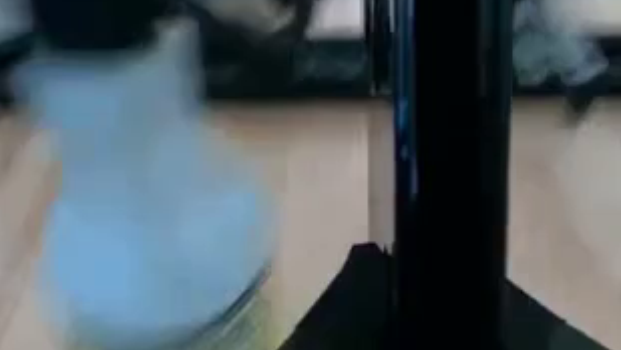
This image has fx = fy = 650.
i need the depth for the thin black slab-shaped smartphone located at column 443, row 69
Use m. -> ~0.060 meters
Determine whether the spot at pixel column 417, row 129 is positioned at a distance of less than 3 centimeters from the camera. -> No
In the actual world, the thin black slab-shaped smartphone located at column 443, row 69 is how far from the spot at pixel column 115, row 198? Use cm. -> ~12.9 centimeters
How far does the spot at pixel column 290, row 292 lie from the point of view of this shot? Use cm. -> ~33.0 centimeters
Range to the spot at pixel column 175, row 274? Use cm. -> ~18.1 centimeters
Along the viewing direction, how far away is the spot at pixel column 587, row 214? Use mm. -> ~362 millimeters
